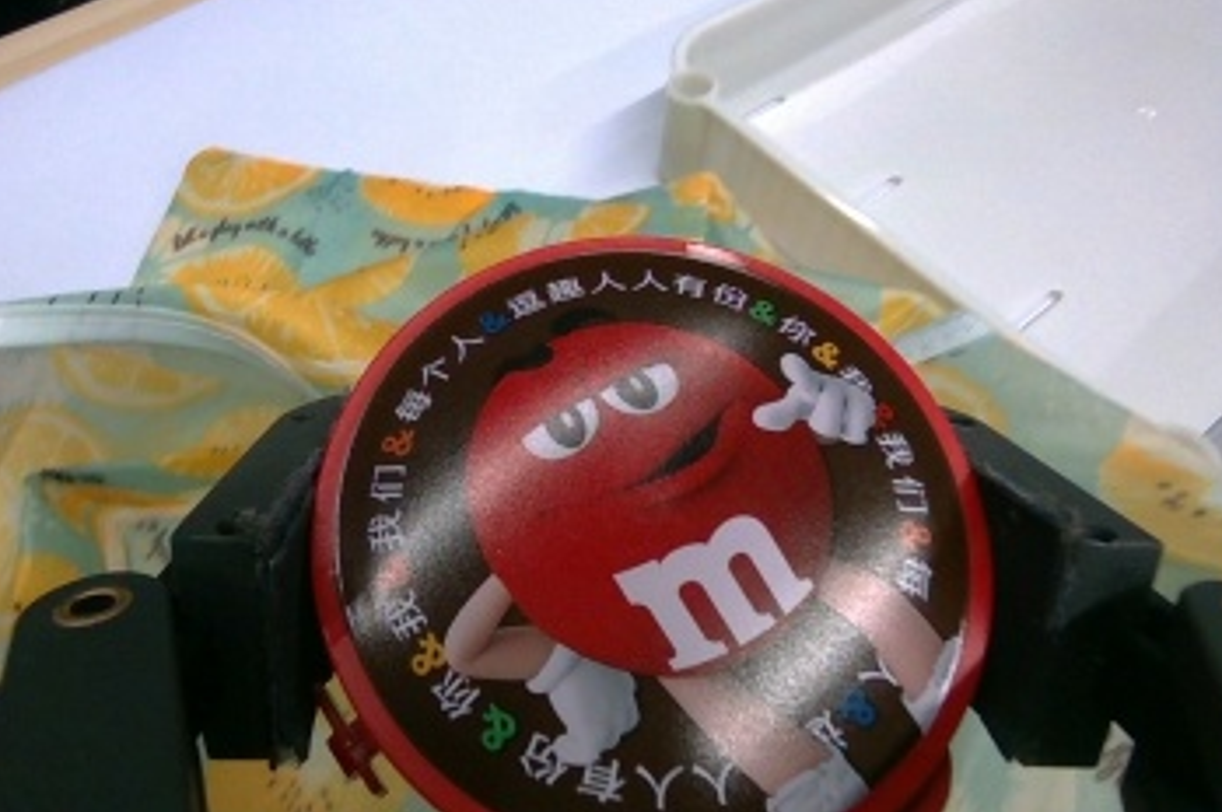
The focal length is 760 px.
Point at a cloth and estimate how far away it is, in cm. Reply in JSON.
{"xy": [29, 425], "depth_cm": 17.4}
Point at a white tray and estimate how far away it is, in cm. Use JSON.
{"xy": [992, 141], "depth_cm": 27.5}
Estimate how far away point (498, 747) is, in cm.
6.6
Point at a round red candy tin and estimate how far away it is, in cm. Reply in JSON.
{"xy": [653, 561], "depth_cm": 7.3}
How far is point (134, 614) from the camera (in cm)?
6.3
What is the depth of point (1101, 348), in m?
0.229
